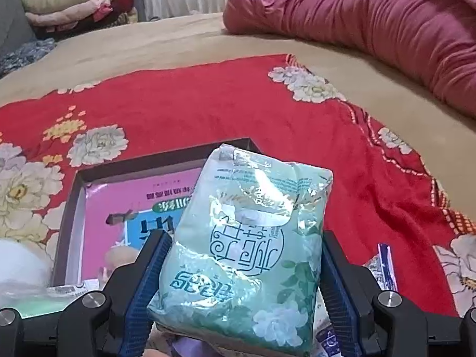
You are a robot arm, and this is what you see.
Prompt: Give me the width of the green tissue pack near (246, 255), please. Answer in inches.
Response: 1.9 inches, roughly.

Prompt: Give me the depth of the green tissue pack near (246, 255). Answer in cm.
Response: 9.5 centimeters from the camera.

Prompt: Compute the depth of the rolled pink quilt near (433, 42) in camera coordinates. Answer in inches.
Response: The depth is 20.6 inches.

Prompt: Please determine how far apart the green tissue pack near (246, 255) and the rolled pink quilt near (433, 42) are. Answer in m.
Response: I'd say 0.616 meters.

